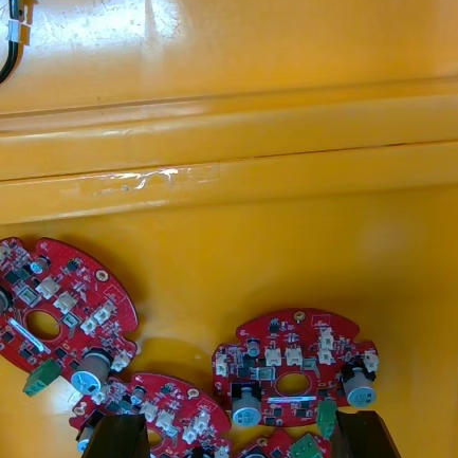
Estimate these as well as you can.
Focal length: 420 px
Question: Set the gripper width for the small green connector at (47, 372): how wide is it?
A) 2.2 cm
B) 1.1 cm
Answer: B

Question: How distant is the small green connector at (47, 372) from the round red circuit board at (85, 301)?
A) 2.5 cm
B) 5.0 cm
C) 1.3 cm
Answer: B

